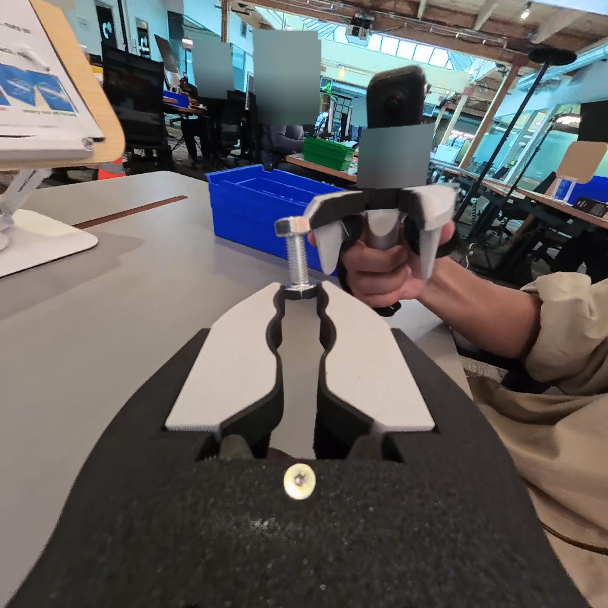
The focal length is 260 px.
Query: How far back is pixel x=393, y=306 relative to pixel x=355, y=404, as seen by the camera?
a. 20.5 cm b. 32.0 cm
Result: a.
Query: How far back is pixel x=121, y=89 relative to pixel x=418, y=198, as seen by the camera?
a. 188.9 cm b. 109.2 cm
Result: a.
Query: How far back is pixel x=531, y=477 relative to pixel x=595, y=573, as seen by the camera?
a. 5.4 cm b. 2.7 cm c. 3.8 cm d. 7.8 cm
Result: a.
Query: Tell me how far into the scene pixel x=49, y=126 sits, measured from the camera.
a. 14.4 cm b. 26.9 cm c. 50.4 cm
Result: b.
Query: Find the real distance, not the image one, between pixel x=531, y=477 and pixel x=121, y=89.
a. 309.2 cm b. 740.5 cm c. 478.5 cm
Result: a.
